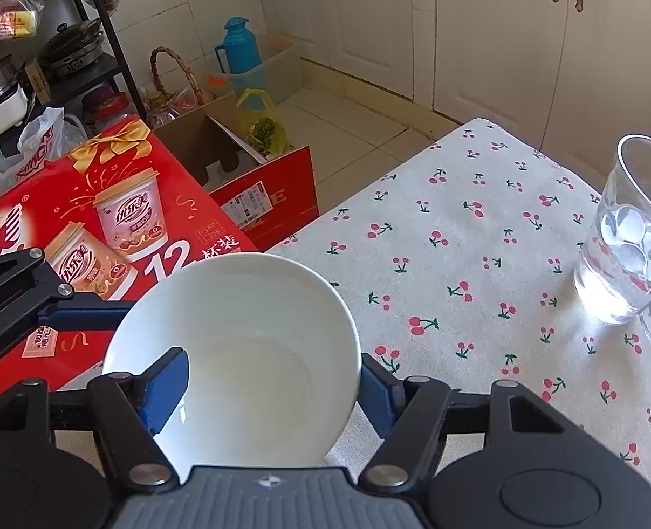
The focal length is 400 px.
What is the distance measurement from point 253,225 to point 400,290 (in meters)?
0.505

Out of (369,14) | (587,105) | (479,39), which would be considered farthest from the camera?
(369,14)

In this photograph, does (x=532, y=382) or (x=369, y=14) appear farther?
(x=369, y=14)

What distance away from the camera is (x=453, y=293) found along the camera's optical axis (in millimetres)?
237

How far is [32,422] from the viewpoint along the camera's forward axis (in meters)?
0.059

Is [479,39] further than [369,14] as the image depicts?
No

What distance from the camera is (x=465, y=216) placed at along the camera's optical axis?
27.5 cm

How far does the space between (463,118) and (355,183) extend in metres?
0.391

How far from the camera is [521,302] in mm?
229

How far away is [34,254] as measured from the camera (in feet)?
0.517

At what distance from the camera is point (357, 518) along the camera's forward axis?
4.8 centimetres

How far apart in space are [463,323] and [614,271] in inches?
3.94

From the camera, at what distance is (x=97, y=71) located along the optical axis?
0.953 metres

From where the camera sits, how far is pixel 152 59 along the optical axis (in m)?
1.224

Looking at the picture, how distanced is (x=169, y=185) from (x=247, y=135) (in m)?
0.869

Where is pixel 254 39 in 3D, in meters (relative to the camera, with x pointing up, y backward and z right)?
(0.831, -1.295, -0.237)

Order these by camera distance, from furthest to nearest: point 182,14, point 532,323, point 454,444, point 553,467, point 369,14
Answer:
point 182,14, point 369,14, point 532,323, point 454,444, point 553,467

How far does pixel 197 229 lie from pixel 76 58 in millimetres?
1072

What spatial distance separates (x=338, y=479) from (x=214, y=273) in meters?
0.126

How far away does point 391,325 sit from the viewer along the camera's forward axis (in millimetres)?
227

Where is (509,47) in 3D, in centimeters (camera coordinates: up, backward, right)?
(53.6, -82.9, 48.2)

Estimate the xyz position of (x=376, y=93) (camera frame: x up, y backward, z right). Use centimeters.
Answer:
(59.6, -131.6, 19.3)
